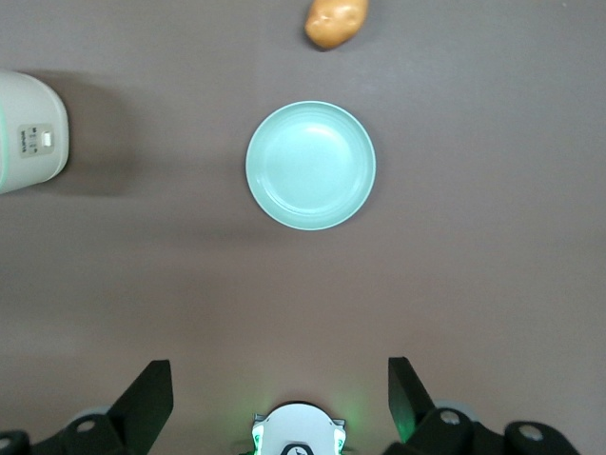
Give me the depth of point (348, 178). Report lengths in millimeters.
Approximately 576mm
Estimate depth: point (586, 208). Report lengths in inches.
Approximately 23.3in
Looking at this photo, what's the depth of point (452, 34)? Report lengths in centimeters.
Approximately 52.1cm
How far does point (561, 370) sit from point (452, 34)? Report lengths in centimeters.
Approximately 63.8cm
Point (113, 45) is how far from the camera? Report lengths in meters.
Approximately 0.537m
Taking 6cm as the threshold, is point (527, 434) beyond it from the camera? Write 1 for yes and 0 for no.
1
